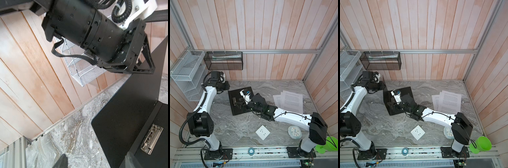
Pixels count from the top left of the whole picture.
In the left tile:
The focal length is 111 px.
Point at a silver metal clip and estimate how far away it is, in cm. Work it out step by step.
Location: (152, 139)
Endpoints: (144, 152), (157, 125)
Size in pixels = √((157 − 144)² + (152 − 125)²) = 30 px
True size ≈ 9.8 cm
Distance = focal length × true size / size in pixels = 111 × 9.8 / 30 = 36.3 cm
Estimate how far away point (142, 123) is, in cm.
37.1
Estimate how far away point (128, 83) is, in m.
0.229
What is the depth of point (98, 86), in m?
0.658
